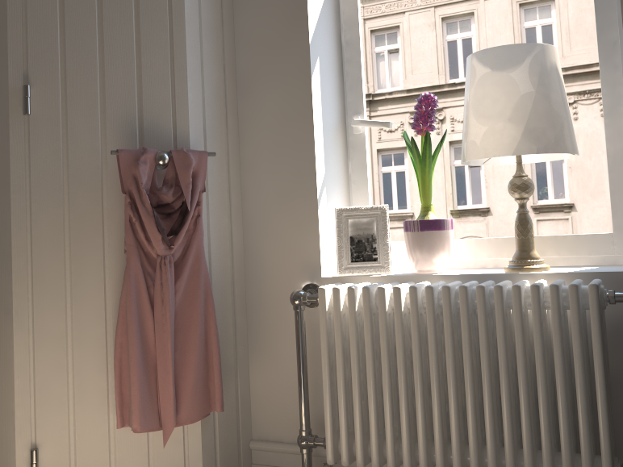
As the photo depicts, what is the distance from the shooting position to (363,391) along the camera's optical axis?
2.13 meters

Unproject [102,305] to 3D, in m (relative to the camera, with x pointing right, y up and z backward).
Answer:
(-0.61, -0.21, -2.11)

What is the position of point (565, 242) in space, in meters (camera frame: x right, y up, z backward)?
(0.79, -0.03, -2.21)

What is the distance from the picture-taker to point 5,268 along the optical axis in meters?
2.05

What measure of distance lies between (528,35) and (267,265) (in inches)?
44.8

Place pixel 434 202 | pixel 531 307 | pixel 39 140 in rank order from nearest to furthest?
pixel 531 307, pixel 39 140, pixel 434 202

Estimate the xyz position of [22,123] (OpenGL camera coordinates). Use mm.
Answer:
(-833, 317, -2043)

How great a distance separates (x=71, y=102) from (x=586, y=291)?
1535 millimetres

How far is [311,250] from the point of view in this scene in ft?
7.66

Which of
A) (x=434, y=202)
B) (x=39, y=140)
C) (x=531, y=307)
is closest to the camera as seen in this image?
(x=531, y=307)

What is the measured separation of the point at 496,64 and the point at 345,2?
744 mm

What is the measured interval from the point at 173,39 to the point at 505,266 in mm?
1228

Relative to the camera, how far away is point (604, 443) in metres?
1.80

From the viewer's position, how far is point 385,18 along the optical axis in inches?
97.0

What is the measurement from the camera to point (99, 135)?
2.11 metres

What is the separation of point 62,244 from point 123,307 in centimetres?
26

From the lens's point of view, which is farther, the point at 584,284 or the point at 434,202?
the point at 434,202

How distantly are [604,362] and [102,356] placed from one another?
1381 mm

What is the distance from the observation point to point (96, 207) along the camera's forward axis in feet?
6.91

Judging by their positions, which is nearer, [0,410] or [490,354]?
[490,354]

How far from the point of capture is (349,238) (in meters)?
2.33

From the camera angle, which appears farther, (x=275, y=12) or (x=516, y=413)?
(x=275, y=12)

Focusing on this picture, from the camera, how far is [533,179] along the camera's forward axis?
7.40ft
